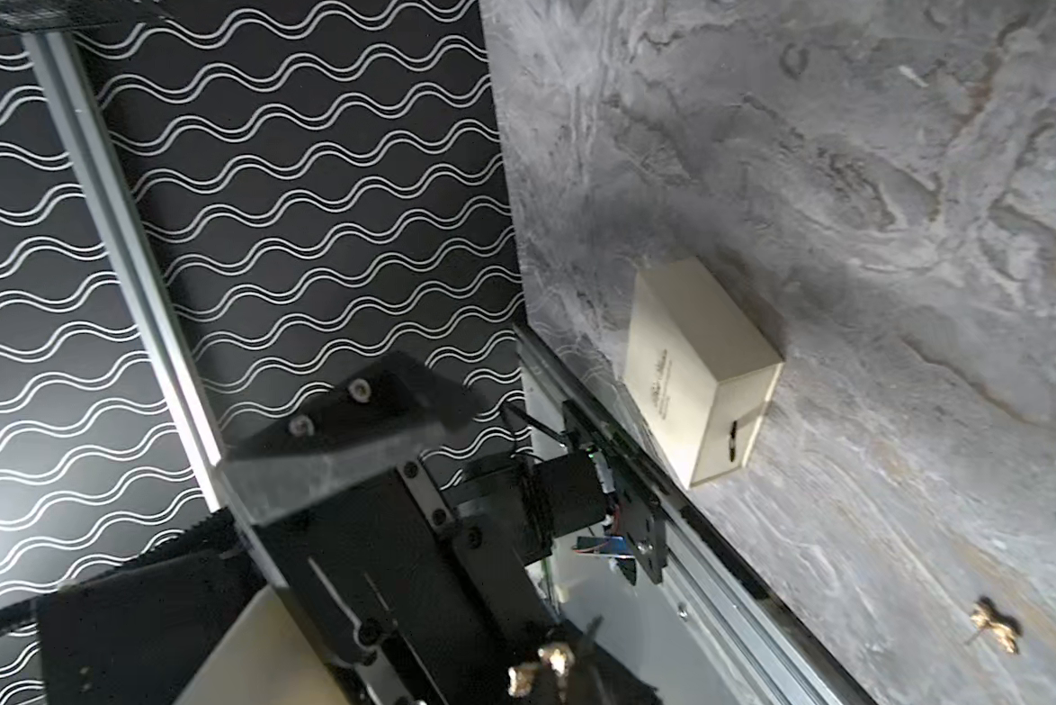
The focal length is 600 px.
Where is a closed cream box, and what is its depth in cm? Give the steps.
Pixel: (700, 373)
Opposite edges: (649, 264), (748, 461)
Size in the image = √((748 - 649)² + (461 - 264)²) = 220 px
Physical size ≈ 10.8 cm
Distance from the camera = focal length · physical size / size in the image = 600 · 10.8 / 220 = 29.5 cm
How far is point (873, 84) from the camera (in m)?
0.193
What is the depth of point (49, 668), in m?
0.136
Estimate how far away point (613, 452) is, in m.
0.517
